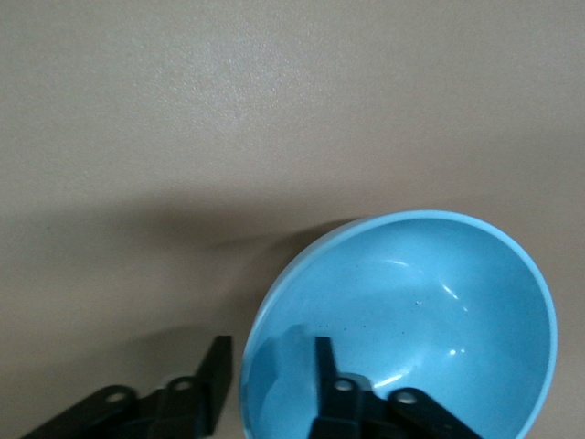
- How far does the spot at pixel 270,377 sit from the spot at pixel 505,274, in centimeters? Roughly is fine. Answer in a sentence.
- Taking depth into account, the spot at pixel 505,274 and the spot at pixel 270,377 are 11 cm apart.
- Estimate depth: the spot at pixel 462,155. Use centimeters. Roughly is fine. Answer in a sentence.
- Relative to the camera, the spot at pixel 462,155 sits at a depth of 18 cm.
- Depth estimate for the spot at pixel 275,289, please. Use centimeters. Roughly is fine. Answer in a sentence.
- The spot at pixel 275,289 lies at roughly 14 cm from the camera.
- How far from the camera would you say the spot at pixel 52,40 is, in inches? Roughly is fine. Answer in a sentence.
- From the lens, the spot at pixel 52,40 is about 5 in away.
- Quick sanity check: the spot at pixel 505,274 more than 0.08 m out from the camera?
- Yes.
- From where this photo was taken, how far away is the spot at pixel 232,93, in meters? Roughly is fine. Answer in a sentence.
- The distance between the lens and the spot at pixel 232,93 is 0.15 m.
